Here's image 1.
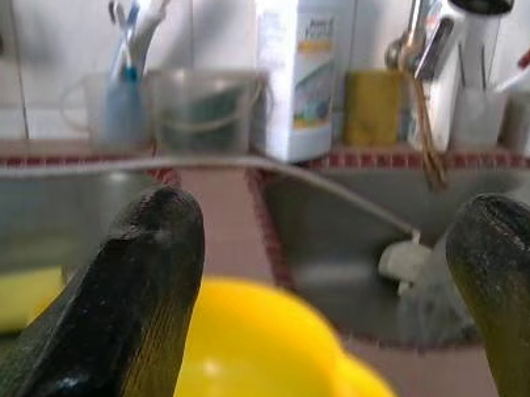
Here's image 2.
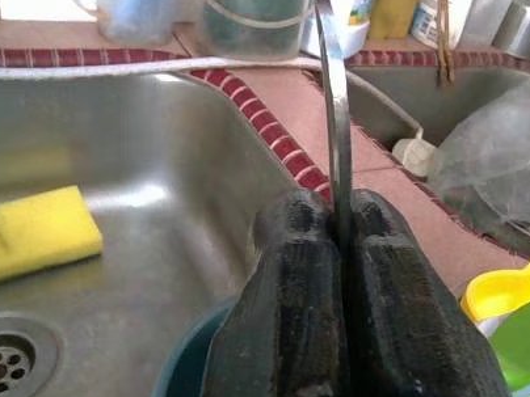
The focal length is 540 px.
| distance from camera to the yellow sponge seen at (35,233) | 0.454m |
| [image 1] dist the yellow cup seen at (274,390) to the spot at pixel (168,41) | 0.480m |
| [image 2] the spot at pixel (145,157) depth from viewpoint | 0.500m |
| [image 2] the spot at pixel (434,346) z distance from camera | 0.060m |
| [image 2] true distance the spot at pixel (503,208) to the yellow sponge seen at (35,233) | 0.472m |
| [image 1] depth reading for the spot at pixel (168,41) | 0.607m |
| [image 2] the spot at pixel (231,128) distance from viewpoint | 0.443m |
